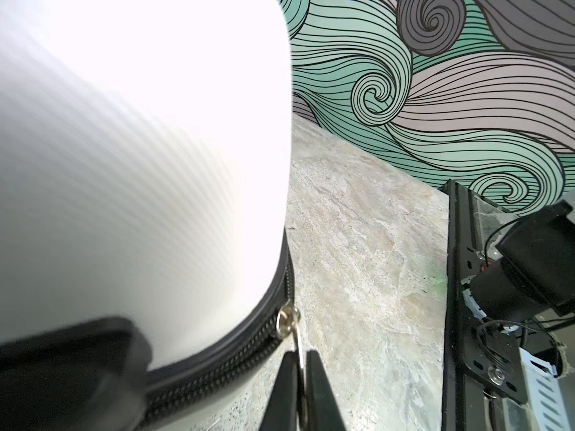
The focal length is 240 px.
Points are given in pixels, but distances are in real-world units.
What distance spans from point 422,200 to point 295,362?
1.454 feet

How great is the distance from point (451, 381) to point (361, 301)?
0.367 feet

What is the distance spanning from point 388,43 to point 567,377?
53.9 centimetres

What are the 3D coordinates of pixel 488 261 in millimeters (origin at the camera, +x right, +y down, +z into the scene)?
(312, 67, 356)

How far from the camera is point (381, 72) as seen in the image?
0.485 metres

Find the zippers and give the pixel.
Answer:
(229, 365)

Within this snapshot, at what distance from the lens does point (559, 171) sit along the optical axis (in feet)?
1.410

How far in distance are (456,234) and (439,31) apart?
334 mm

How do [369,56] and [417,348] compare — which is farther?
[369,56]

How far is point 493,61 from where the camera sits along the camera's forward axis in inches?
15.72

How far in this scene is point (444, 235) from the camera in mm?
387

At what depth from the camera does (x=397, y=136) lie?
525mm

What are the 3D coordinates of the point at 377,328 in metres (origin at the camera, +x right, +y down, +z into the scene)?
(0.098, 0.115, 0.256)

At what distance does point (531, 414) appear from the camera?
21.9 cm

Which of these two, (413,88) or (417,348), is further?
(413,88)

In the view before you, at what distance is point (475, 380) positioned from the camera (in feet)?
0.779

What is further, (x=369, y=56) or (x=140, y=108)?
(x=369, y=56)

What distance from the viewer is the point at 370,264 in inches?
12.25
